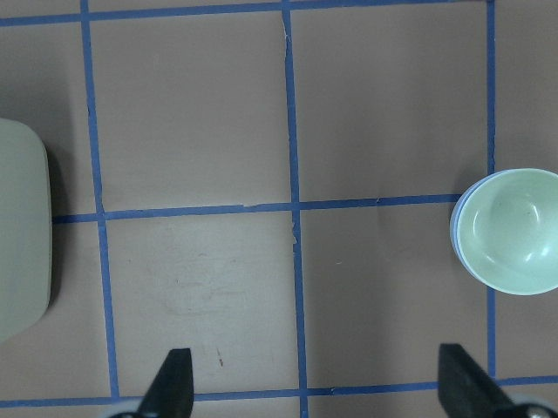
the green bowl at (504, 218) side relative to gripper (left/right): Right.
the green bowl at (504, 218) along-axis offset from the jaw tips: 33cm.
